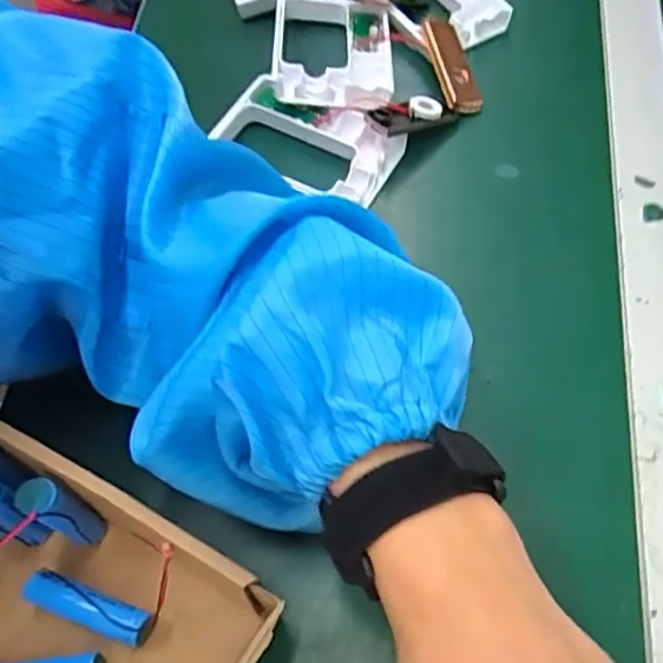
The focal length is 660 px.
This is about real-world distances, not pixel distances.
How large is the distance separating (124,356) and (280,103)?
0.191 metres

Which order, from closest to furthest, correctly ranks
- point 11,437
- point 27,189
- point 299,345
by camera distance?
point 299,345
point 27,189
point 11,437

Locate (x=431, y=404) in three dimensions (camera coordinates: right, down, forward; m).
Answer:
(0.035, 0.025, 0.224)

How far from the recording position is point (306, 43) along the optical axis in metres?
0.468

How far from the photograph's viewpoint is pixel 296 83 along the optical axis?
0.401m

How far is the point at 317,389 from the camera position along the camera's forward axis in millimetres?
206

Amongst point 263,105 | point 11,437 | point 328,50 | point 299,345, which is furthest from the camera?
point 328,50

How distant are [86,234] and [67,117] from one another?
1.51 inches

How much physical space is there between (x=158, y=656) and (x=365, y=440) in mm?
134

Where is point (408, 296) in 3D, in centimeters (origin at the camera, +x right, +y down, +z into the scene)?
(2.6, -1.0, 22.1)

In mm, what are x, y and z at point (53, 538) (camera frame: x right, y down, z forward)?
(-119, 91, 291)

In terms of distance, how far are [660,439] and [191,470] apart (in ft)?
0.704

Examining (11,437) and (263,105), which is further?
(263,105)

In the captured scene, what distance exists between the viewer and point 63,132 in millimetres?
244

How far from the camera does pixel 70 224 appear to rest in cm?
24.0

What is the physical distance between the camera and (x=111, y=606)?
0.856 ft

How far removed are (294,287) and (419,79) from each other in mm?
295

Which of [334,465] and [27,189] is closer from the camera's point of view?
[334,465]

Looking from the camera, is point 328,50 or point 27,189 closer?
point 27,189

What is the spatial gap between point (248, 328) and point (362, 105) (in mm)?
237

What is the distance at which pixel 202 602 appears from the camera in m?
0.268

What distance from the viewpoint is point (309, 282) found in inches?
8.14

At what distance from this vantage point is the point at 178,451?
9.44 inches
